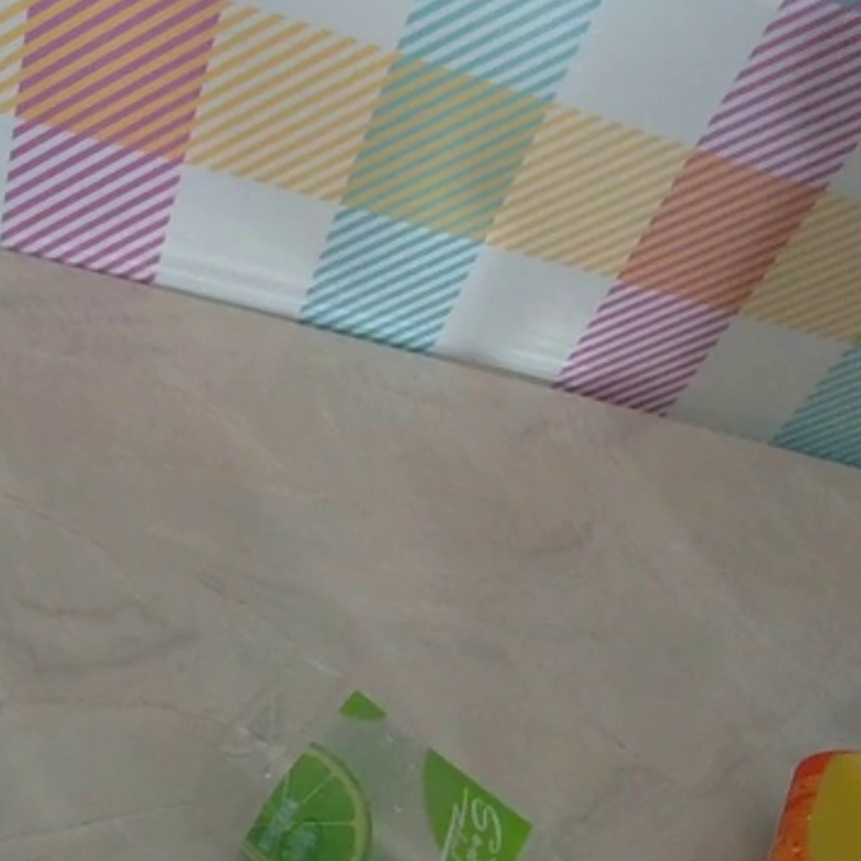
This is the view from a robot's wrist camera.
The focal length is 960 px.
<question>Is the target, the crushed lime-label bottle at (x=400, y=823), left or right of where the fingers are?</question>
<answer>Right</answer>
